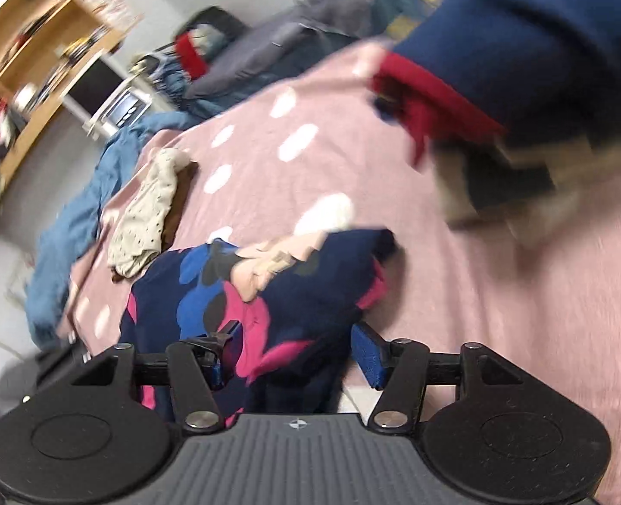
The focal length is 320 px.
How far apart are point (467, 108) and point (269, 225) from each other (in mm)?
272

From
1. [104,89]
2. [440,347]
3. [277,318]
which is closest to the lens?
[440,347]

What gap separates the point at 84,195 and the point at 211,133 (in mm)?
641

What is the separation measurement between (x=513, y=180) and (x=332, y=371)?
0.454ft

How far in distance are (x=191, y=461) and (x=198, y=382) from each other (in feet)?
0.092

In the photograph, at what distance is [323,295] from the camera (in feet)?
0.577

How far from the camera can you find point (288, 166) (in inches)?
15.74

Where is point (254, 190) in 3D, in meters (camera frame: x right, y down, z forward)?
(-0.075, -0.084, 0.428)

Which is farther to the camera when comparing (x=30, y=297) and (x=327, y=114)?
(x=30, y=297)

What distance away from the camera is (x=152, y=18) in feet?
6.576

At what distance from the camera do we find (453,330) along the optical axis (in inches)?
5.82

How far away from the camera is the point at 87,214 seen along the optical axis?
2.843 feet

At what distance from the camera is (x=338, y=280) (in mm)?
177

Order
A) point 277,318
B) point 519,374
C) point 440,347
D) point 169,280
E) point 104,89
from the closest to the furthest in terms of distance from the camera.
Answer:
point 519,374, point 440,347, point 277,318, point 169,280, point 104,89

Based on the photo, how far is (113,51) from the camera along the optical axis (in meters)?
1.364

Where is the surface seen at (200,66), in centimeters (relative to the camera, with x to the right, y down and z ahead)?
(-68.1, -116.3, 168.0)

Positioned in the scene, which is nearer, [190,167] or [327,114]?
[327,114]

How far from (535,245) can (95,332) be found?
0.701 metres

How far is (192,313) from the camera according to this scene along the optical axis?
0.957 feet

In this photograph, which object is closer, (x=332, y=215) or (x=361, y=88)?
(x=332, y=215)

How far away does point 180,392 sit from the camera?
6.5 centimetres

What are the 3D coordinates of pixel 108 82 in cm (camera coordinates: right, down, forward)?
(-110.4, -93.5, 132.7)

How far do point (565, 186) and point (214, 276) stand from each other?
10.95 inches
